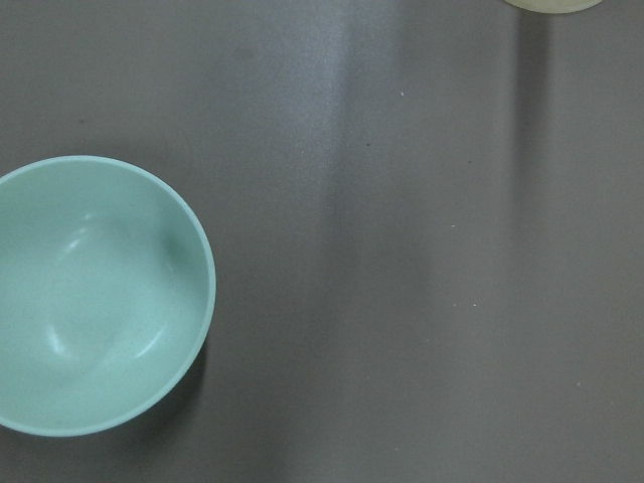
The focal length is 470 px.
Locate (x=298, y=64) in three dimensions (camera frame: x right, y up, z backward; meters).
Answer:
(-0.017, 0.119, -0.315)

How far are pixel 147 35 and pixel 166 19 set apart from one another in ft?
0.056

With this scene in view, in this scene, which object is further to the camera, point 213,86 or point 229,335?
point 213,86

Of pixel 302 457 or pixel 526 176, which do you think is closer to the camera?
pixel 302 457

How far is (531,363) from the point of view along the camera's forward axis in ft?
0.971

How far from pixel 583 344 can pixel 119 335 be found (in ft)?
0.949

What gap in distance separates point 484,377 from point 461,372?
15 millimetres

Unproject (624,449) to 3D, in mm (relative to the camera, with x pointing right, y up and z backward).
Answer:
(190, -132, -292)

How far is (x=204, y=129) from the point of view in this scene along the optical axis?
30.2cm

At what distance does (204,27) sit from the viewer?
0.314 metres

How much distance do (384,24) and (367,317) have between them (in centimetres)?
20.3

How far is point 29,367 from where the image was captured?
252 mm

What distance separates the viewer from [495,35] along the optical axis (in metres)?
0.332

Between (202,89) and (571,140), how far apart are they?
0.254 metres

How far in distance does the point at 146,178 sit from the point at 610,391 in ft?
1.014

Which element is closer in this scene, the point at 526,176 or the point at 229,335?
the point at 229,335

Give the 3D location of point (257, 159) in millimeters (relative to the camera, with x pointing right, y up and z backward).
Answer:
(-43, 52, -302)

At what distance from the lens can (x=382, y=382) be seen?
286 mm

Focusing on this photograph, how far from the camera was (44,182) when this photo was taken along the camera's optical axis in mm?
242

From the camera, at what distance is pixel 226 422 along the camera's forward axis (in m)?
0.275

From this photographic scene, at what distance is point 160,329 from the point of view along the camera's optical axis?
273 mm
